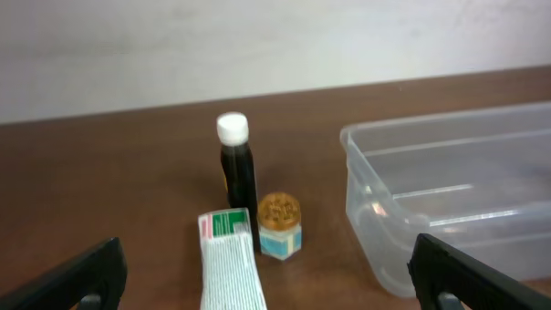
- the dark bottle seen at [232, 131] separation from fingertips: 19.4 centimeters
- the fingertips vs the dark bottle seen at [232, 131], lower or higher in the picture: lower
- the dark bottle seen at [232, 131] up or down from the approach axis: down
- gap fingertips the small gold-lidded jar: 17.7 centimeters
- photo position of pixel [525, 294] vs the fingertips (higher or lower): lower
